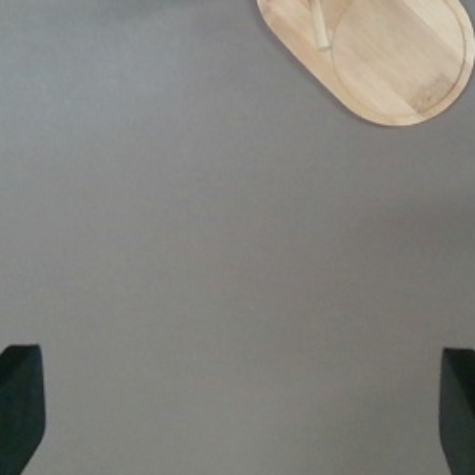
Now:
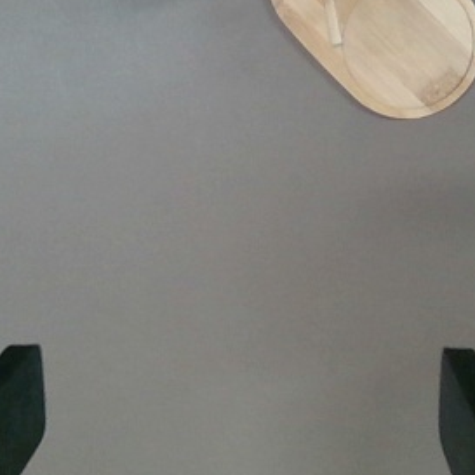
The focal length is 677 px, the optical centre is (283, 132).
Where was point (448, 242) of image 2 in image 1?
[443, 252]
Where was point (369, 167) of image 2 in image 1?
[361, 176]
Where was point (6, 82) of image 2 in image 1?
out of view
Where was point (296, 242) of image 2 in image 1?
[288, 254]
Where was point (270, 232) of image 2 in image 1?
[261, 244]
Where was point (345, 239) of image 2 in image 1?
[338, 250]
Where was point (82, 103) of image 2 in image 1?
[68, 114]
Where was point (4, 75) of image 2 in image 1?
out of view
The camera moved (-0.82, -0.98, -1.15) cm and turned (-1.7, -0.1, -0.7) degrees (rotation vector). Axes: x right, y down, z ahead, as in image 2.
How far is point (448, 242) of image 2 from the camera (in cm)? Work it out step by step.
In image 1: (443, 252)
Lens distortion: small
With the camera's turn undone = (443, 252) rotated by (1.7, 0.1, 0.7) degrees = (442, 233)
Shift in y = 233 - 242 = -9 px, too small to triangulate
Depth ~ 64.2 cm
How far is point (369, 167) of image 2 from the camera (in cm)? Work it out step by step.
In image 1: (361, 176)
Lens distortion: small
With the camera's turn undone = (361, 176) rotated by (1.7, 0.1, 0.7) degrees = (362, 157)
Shift in y = 157 - 167 = -10 px
Pixels from centre = 157 - 132 = 25 px
Depth = (focal length * move down - pixels from centre * move ahead) / shift = (677 * (-0.98) - 25 * (-1.15)) / (-10) = (-663.46 - (-28.75)) / (-10) = -634.71 / (-10) = 63.5 cm
